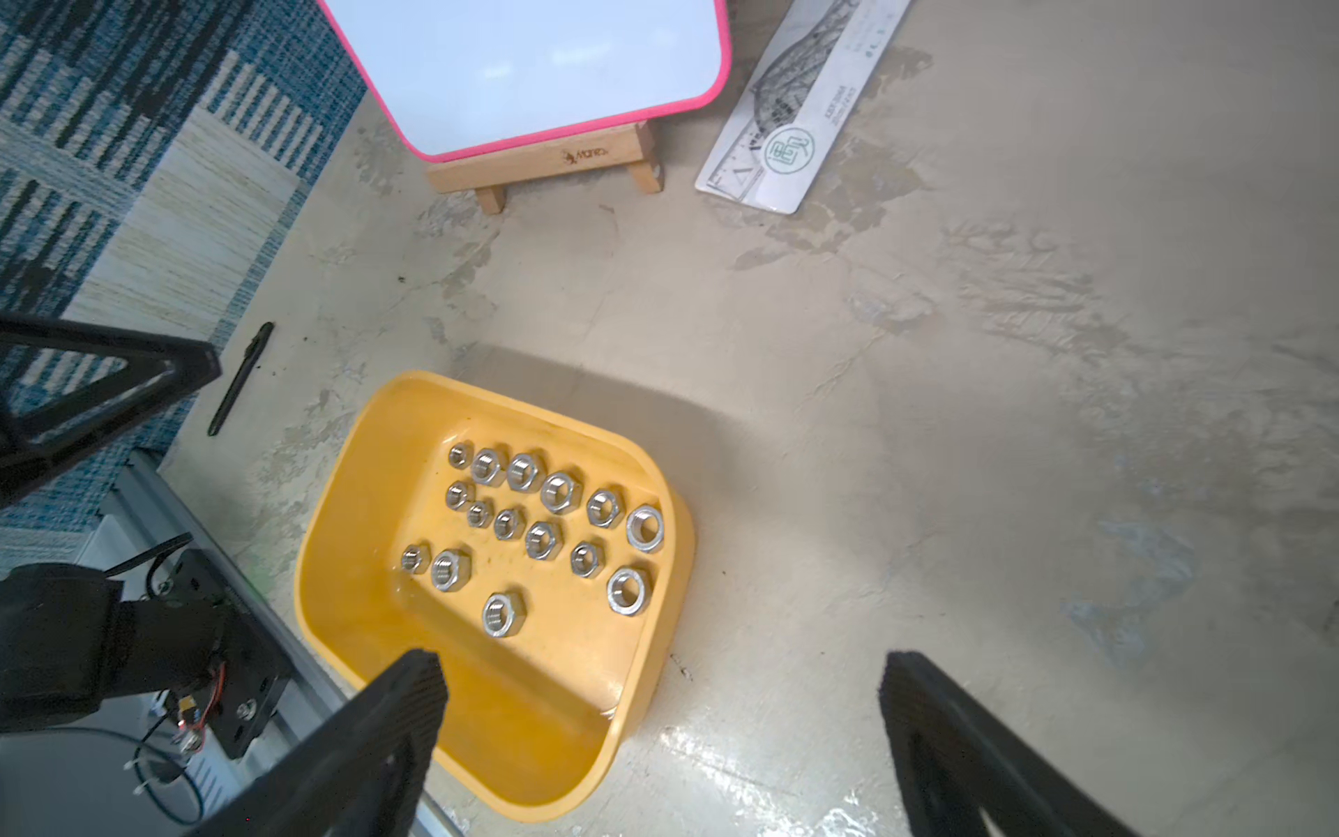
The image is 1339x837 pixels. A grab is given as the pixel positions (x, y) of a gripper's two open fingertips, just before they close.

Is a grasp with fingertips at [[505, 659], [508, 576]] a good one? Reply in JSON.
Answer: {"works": true}

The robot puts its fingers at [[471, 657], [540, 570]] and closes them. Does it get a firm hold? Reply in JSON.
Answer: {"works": false, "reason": "blocked"}

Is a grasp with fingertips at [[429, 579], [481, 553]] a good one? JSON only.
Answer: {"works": true}

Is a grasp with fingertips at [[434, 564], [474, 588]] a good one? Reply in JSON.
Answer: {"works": true}

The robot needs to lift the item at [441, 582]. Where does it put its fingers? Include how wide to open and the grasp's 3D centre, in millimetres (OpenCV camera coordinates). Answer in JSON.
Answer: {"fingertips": [[441, 606], [473, 537]], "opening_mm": 48, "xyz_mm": [-142, 102, 329]}

